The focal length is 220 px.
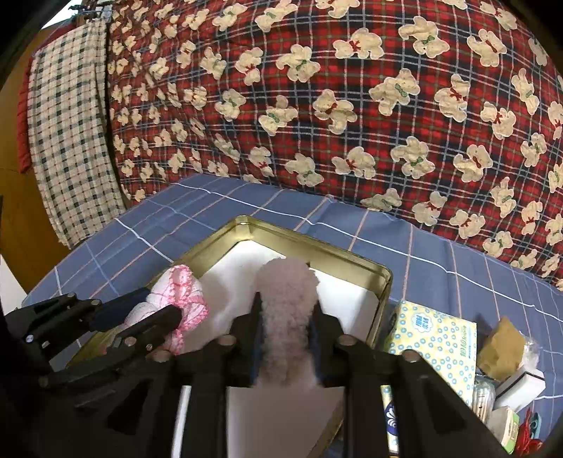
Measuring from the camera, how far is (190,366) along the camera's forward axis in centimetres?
6.7

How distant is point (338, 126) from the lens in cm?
30.6

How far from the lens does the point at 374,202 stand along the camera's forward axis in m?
0.37

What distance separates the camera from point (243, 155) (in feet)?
1.45

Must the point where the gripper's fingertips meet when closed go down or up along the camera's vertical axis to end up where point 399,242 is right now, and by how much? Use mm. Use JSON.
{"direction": "up", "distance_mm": 37}

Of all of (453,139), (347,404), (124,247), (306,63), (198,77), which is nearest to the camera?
(347,404)

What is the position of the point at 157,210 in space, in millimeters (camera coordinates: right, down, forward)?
(-262, -66, 388)

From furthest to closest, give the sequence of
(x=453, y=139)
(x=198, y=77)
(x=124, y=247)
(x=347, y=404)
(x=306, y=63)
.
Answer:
(x=198, y=77)
(x=124, y=247)
(x=306, y=63)
(x=453, y=139)
(x=347, y=404)

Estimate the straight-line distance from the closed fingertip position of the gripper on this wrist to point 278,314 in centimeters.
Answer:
3.6

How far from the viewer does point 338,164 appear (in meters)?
0.35

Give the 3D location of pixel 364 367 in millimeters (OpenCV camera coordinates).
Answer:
(28, 42, 61)

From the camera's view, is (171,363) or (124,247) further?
(124,247)

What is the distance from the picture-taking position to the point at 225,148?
1.491 ft

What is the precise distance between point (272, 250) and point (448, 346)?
22.8cm

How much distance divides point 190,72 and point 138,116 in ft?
1.14

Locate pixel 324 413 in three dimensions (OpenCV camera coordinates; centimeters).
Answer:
(3.2, 13.6, 13.0)

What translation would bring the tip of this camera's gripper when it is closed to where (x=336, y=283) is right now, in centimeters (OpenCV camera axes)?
(5.9, 1.0, 11.1)

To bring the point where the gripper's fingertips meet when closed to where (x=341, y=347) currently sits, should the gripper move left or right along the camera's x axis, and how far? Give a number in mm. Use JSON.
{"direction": "right", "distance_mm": 21}

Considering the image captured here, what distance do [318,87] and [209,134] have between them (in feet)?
0.94

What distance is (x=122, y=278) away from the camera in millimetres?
246

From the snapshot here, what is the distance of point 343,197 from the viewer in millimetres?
395

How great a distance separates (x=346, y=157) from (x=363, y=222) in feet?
0.37

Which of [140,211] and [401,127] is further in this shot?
[140,211]

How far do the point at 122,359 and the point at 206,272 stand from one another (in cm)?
18.3

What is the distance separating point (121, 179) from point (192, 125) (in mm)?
502

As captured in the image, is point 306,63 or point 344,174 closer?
point 306,63

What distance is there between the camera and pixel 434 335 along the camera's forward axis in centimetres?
13.2
